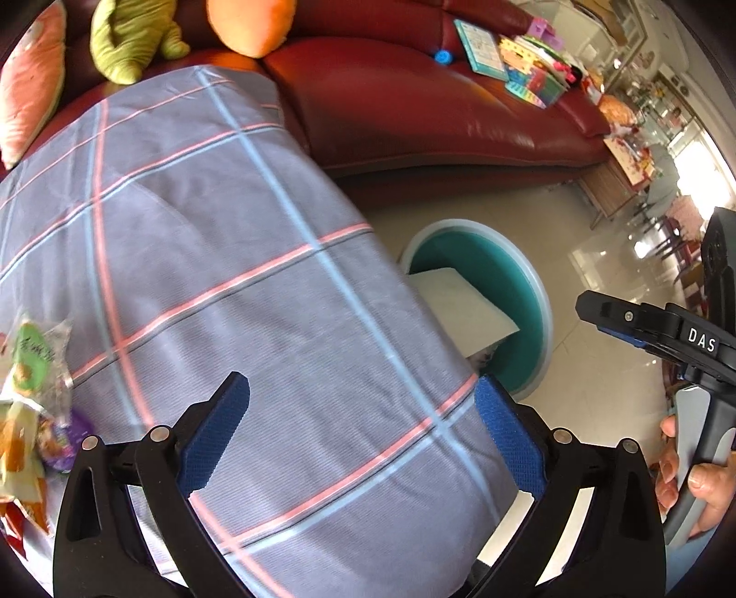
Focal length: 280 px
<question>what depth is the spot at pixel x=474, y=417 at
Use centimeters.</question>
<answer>Approx. 18.1 centimeters.</answer>
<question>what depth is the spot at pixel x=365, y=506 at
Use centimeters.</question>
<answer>Approx. 14.2 centimeters.</answer>
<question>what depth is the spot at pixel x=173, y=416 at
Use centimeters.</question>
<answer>Approx. 13.4 centimeters.</answer>
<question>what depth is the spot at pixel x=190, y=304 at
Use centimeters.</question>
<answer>Approx. 16.4 centimeters.</answer>
